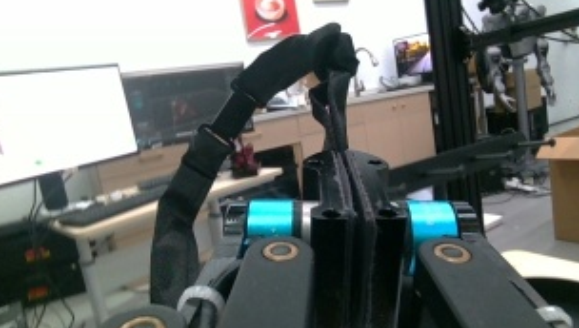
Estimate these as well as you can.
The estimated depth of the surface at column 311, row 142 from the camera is 296 cm.
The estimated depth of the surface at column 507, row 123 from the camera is 348 cm.
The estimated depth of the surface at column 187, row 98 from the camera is 180 cm.
